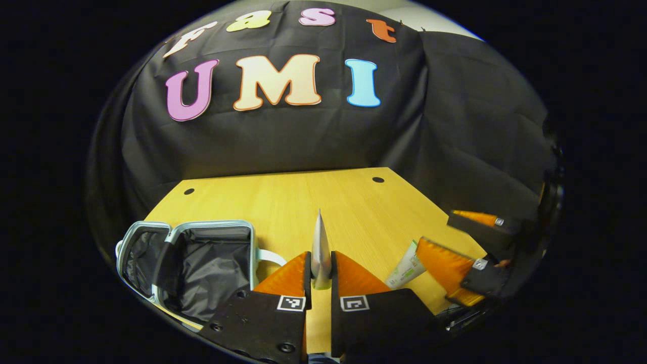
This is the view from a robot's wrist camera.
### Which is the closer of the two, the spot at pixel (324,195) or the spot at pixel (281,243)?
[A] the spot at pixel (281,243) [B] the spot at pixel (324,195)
A

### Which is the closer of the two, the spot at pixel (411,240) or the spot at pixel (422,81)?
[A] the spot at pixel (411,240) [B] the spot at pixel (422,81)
A

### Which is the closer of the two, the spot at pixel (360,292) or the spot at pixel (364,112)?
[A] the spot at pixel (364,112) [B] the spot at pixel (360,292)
B

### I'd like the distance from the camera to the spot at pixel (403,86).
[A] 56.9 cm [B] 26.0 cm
A

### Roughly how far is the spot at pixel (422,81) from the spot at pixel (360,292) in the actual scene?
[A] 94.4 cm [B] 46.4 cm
A

